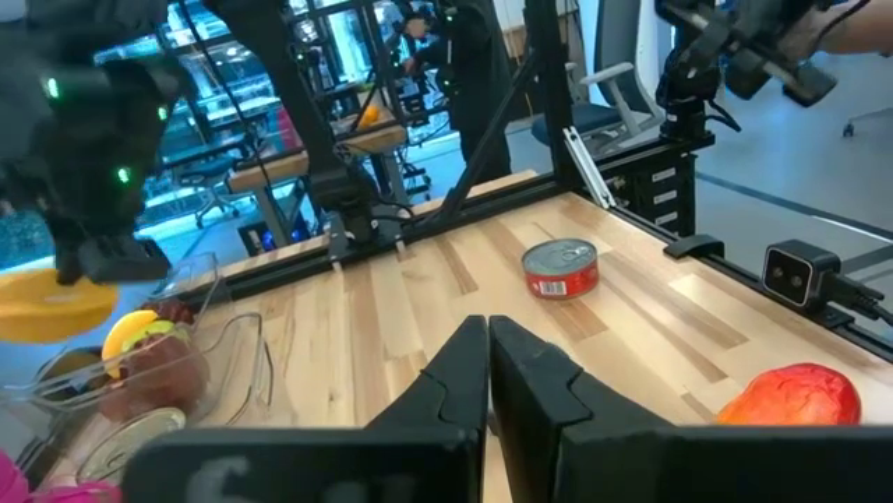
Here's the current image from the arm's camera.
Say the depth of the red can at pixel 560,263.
The camera is 50 centimeters from the red can at pixel 560,263.

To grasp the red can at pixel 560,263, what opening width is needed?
Something like 8 centimeters.

